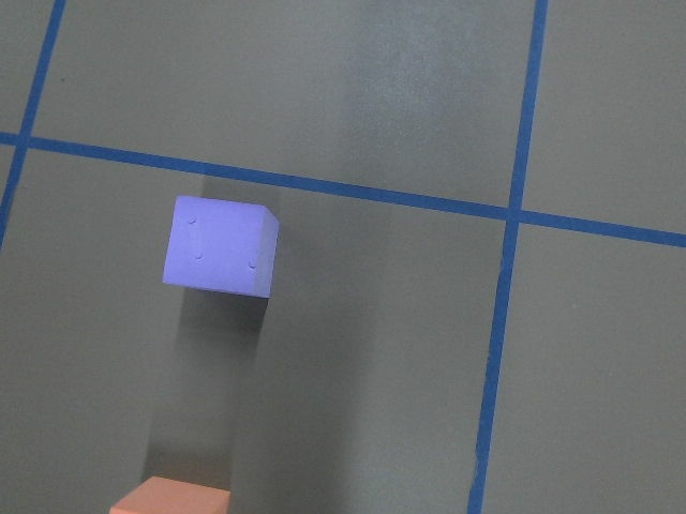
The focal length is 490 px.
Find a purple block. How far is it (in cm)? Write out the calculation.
Position in the image: (222, 241)
Opposite edges: (215, 291), (227, 201)
Size in pixels = √((227 − 215)² + (291 − 201)²) = 91 px
True size ≈ 6.0 cm
Distance = focal length × true size / size in pixels = 490 × 6.0 / 91 = 32.3 cm
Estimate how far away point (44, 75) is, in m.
0.415
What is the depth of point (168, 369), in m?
0.381
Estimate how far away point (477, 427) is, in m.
0.368
